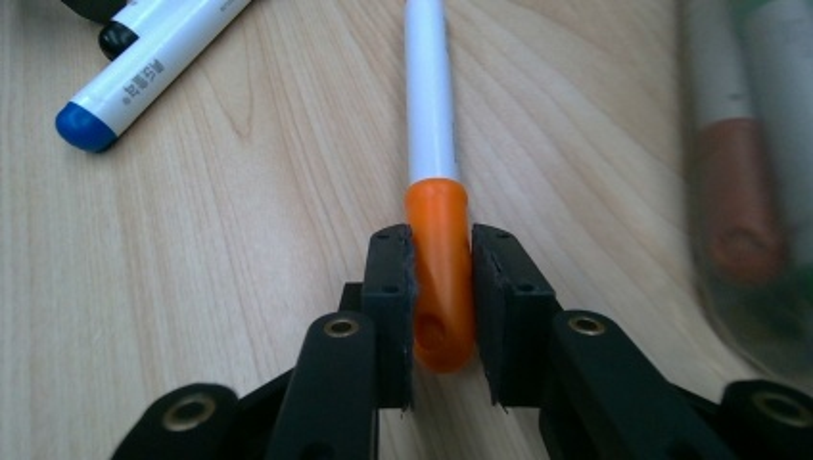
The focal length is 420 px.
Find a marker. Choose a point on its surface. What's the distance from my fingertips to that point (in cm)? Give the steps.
Where the fingertips would meet: pixel (438, 254), depth ≈ 11.2 cm
Marker: pixel (436, 192), depth ≈ 9.4 cm
Forward = object depth - fingertip depth = 9.4 - 11.2 = -1.8 cm
Right of the fingertips ≈ -0.2 cm
Down from the fingertips ≈ -1.5 cm
Total distance = √(forward² + right² + down²) = √((-1.8)² + (-0.2)² + (-1.5)²) = 2.4 cm
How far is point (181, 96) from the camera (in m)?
0.144
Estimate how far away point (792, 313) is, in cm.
9.6
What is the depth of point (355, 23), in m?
0.160
